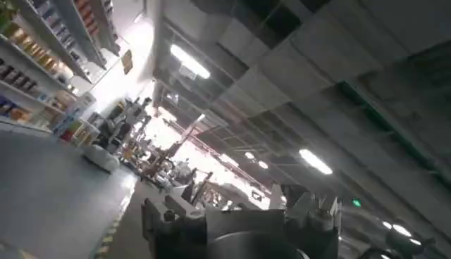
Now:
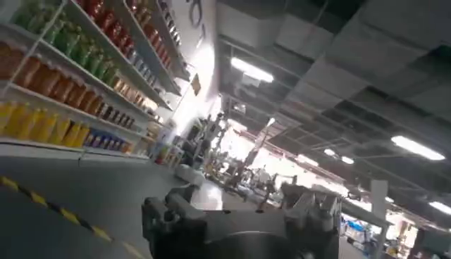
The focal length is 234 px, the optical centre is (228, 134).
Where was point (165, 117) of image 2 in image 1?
[82, 89]
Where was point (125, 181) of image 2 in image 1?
[7, 153]
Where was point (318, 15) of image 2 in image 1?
[259, 27]
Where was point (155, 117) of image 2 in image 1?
[67, 87]
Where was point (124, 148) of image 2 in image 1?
[15, 115]
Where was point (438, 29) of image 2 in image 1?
[344, 67]
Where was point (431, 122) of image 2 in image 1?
[329, 143]
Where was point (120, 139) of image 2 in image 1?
[11, 103]
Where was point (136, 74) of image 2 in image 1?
[45, 29]
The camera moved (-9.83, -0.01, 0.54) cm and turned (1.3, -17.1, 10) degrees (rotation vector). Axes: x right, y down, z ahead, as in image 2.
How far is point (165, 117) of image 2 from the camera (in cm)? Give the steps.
Match in image 1: (82, 89)
Lens distortion: small
Corrected for the turn = (82, 89) rotated by (-1.3, 17.1, -10) degrees = (162, 117)
Disparity in x = 162 - 165 = -3 px, too small to triangulate
Depth by eye ≈ 484.1 cm
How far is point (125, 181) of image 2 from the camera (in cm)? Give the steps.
Match in image 1: (7, 153)
Lens distortion: small
Corrected for the turn = (7, 153) rotated by (-1.3, 17.1, -10) degrees = (117, 180)
Disparity in x = 117 - 125 = -8 px, too small to triangulate
Depth by eye ≈ 252.9 cm
